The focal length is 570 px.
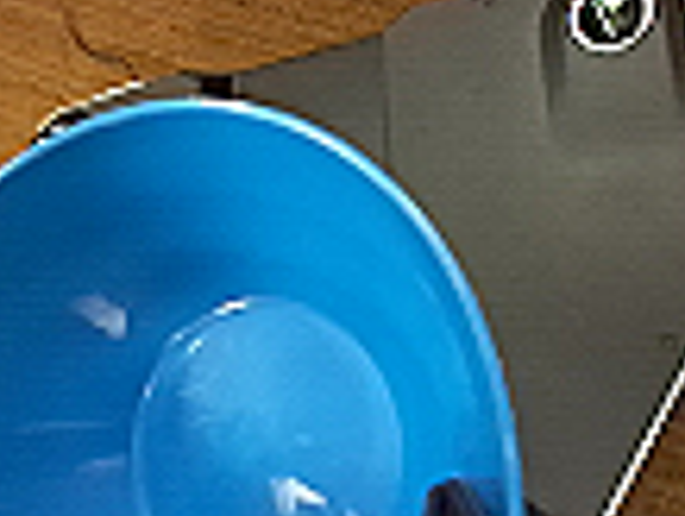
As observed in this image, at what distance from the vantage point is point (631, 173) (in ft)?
1.24

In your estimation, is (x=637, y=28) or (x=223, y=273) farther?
(x=637, y=28)

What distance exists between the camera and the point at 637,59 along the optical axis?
38.5 cm

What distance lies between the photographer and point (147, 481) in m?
0.19

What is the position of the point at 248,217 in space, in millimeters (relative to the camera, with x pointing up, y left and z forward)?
(12, 28, 172)

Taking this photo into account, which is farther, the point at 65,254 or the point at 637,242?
the point at 637,242

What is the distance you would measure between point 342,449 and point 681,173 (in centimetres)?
32.2

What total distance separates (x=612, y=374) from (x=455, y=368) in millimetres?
274

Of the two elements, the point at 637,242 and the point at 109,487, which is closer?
the point at 109,487

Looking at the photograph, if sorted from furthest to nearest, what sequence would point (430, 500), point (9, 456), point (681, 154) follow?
point (681, 154), point (9, 456), point (430, 500)

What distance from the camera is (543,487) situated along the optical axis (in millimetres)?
360

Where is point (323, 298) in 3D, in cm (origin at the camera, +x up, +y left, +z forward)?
(-1.3, 0.6, 17.8)

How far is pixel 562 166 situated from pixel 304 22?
0.49m

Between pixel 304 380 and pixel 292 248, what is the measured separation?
0.137 ft

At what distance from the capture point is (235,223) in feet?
0.57

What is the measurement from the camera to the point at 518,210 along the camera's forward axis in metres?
0.41

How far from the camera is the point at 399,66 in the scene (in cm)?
46.5

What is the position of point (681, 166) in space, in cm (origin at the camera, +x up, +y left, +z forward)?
(6.2, -22.9, 36.6)

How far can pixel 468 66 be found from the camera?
1.443ft

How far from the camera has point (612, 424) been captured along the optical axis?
34.8cm

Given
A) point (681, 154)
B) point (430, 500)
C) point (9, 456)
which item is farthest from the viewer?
point (681, 154)

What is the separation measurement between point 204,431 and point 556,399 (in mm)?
265

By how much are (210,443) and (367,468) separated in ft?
0.17
